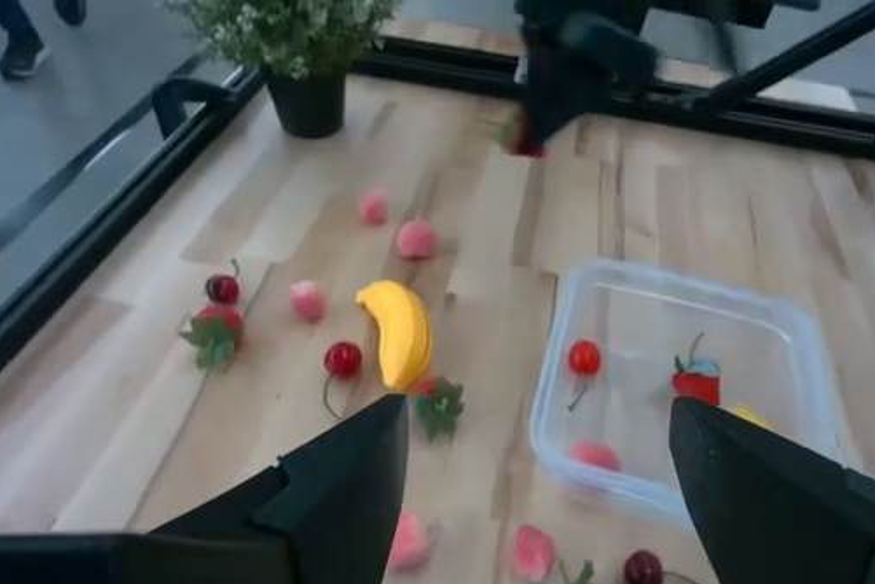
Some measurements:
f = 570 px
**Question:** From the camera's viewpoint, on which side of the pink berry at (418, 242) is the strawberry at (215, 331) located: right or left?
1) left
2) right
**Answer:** 1

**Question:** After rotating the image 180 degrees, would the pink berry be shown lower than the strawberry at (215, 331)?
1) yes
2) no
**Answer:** 1

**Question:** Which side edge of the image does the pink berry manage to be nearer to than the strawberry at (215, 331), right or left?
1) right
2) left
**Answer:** 1

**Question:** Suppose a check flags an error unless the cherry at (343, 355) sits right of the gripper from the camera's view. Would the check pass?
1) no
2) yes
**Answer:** 1

